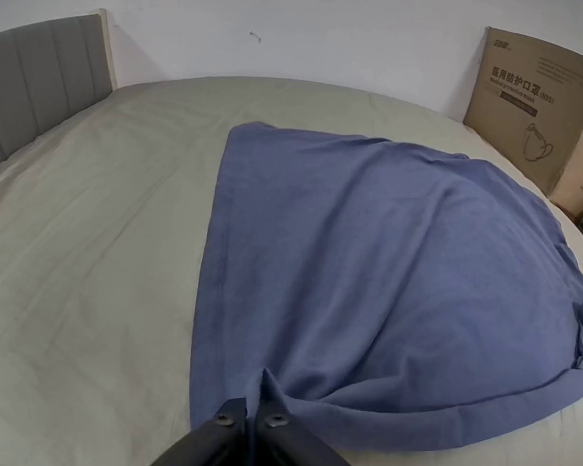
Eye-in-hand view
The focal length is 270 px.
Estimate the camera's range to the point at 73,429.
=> The distance from the camera to the point at 73,429 is 9.4 centimeters.
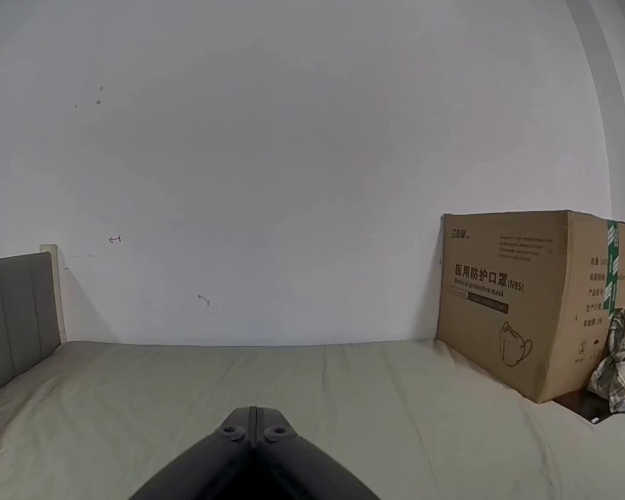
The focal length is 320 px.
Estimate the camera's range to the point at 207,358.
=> The distance from the camera to the point at 207,358 is 96.0 centimeters.
